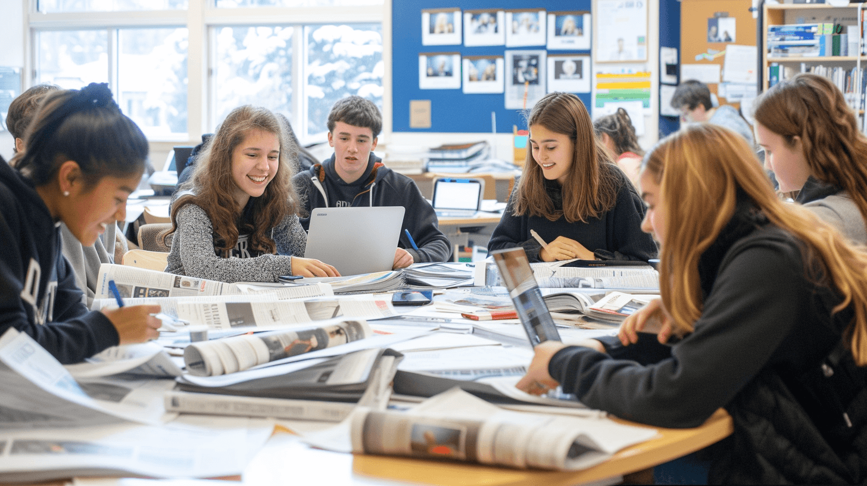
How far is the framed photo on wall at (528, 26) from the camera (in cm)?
552.0
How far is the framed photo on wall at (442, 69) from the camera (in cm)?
563.7
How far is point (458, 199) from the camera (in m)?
4.01
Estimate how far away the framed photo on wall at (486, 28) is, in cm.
556.2
